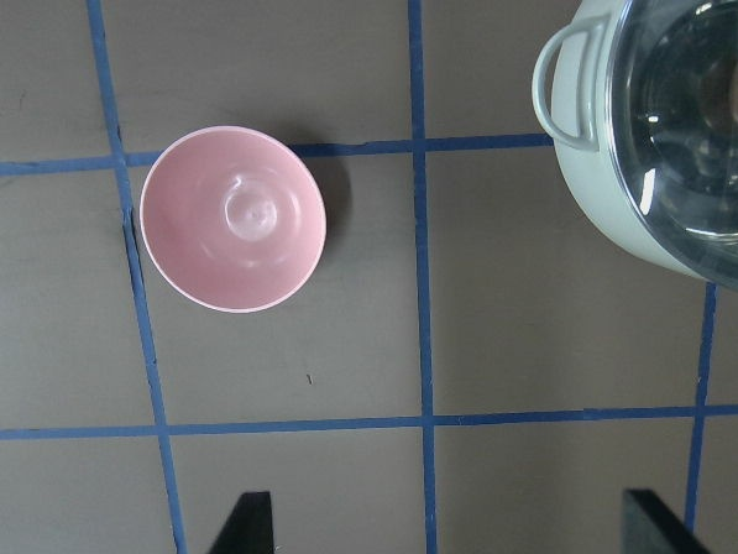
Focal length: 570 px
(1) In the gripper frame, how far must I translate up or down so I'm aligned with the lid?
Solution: Offset is 0.153 meters up.
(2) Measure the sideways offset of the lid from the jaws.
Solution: It comes to 0.193 meters to the right.
